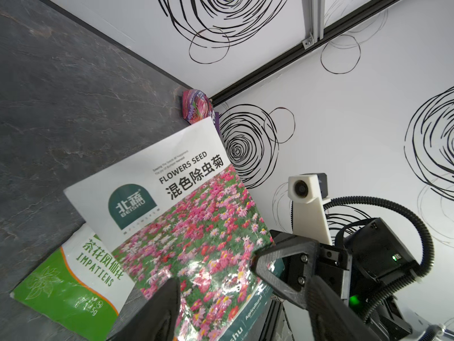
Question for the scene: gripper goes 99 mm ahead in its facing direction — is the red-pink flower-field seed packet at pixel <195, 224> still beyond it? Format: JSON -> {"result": false}
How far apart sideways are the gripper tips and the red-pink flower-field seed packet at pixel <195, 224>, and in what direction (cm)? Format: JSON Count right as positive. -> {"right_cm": -3.7}
